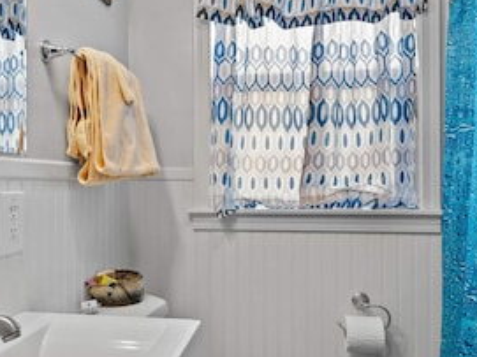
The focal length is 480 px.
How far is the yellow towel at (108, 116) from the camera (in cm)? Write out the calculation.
Edges: (85, 47), (118, 180)
Real span ≈ 38.9 cm
Span in pixels = sqrt((118 - 85)^2 + (180 - 47)^2) = 137 px
Distance = focal length * real span / span in pixels = 480 * 38.9 / 137 = 136.3 cm
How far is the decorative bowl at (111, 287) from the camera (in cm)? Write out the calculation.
Edges: (85, 292), (144, 285)
Real span ≈ 18.4 cm
Span in pixels = sqrt((144 - 85)^2 + (292 - 285)^2) = 59 px
Distance = focal length * real span / span in pixels = 480 * 18.4 / 59 = 149.7 cm
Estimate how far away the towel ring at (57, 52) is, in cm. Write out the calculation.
Edges: (41, 59), (76, 49)
Real span ≈ 9.6 cm
Span in pixels = sqrt((76 - 41)^2 + (59 - 49)^2) = 36 px
Distance = focal length * real span / span in pixels = 480 * 9.6 / 36 = 128.0 cm
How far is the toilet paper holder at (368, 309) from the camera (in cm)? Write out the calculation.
Edges: (350, 296), (391, 325)
Real span ≈ 17.7 cm
Span in pixels = sqrt((391 - 350)^2 + (325 - 296)^2) = 50 px
Distance = focal length * real span / span in pixels = 480 * 17.7 / 50 = 169.9 cm
